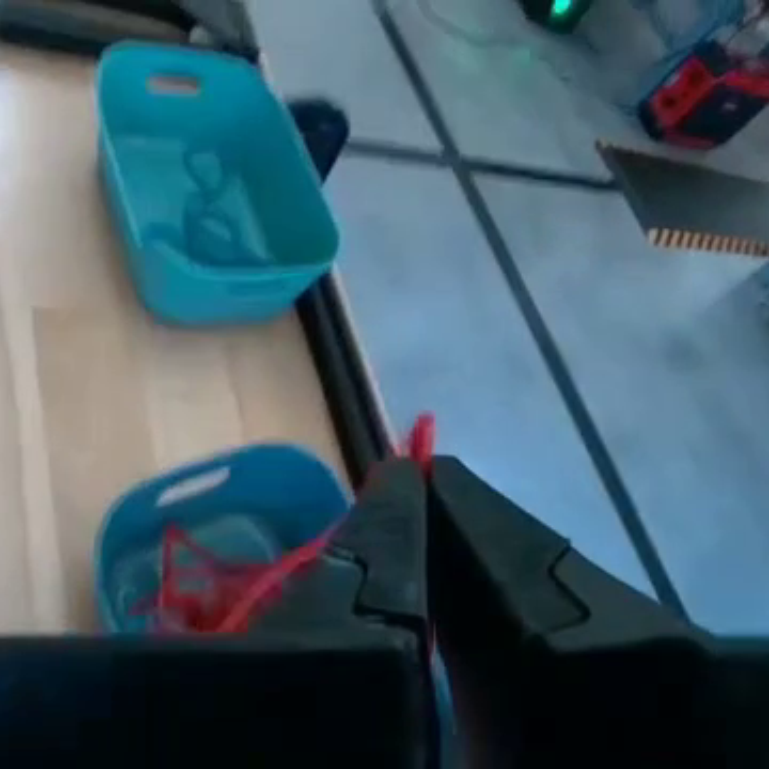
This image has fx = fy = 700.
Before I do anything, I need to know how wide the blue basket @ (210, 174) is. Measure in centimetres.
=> 11.2cm
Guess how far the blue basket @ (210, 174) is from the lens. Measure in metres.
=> 0.430m
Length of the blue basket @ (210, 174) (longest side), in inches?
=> 6.4in
